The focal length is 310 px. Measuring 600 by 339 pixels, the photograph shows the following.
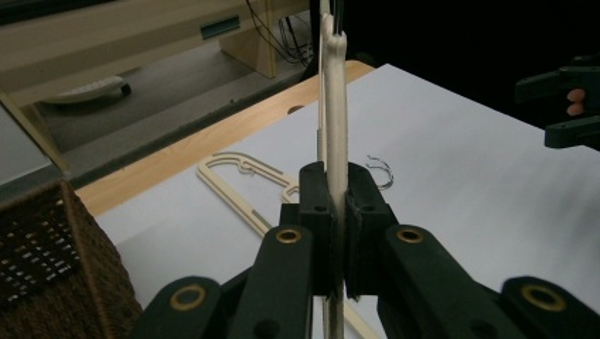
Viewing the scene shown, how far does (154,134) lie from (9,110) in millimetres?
519

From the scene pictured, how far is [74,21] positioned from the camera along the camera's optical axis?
110.6 centimetres

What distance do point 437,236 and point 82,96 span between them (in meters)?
1.846

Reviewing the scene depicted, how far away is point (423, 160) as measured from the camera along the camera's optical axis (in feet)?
1.559

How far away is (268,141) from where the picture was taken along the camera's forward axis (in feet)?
1.683

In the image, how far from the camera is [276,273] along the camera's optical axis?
0.059 meters

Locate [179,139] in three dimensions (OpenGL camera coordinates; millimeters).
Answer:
(-577, 145, -1458)

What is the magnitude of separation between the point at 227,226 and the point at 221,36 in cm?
137.0

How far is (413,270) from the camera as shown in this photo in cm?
5.8

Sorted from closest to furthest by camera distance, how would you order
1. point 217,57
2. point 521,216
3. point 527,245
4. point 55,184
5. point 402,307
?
point 402,307
point 55,184
point 527,245
point 521,216
point 217,57

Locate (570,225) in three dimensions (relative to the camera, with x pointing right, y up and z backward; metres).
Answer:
(0.343, -0.071, -0.386)

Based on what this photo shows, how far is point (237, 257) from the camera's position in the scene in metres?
0.366

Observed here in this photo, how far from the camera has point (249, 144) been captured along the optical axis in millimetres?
510

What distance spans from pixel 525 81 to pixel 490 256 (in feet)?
0.668

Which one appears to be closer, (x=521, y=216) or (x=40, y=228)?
(x=40, y=228)

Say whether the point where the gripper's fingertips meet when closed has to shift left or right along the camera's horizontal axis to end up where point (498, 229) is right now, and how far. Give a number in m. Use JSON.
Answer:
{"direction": "right", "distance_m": 0.241}

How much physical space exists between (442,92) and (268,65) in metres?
1.353

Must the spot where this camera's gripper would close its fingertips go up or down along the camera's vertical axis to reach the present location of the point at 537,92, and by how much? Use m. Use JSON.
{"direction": "up", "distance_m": 0.093}

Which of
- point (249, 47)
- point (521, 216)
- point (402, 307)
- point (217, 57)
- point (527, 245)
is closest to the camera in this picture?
point (402, 307)

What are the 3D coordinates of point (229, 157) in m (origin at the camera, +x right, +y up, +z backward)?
(-0.110, 0.019, -0.480)

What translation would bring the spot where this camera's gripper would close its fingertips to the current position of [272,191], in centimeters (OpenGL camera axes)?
(-4.9, -2.4, -32.4)

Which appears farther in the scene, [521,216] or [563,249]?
[521,216]

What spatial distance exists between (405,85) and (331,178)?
1.973ft

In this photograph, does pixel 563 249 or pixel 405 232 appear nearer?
pixel 405 232

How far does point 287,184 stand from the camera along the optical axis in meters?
0.444

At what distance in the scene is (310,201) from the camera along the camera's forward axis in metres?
0.085

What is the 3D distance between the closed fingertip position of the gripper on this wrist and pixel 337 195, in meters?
0.023
